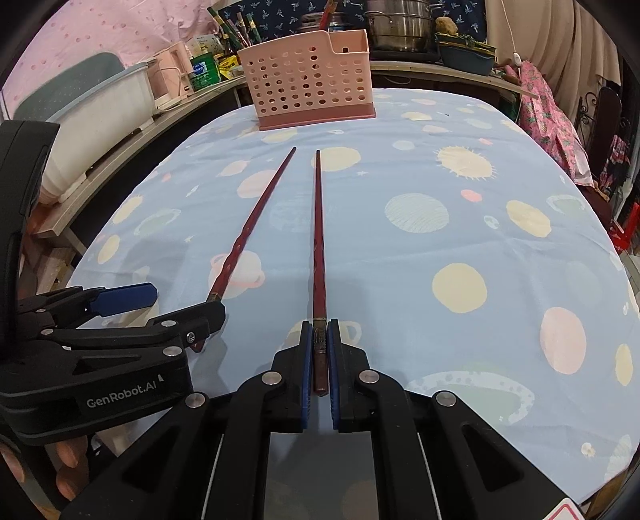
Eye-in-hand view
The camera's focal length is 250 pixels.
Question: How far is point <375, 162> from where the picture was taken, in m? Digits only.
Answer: 0.224

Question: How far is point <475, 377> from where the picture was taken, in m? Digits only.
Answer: 0.098

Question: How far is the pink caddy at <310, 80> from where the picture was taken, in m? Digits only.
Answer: 0.272

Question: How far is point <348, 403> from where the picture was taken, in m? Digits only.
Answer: 0.068

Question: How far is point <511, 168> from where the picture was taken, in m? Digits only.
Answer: 0.195

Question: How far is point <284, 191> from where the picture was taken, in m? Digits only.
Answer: 0.216

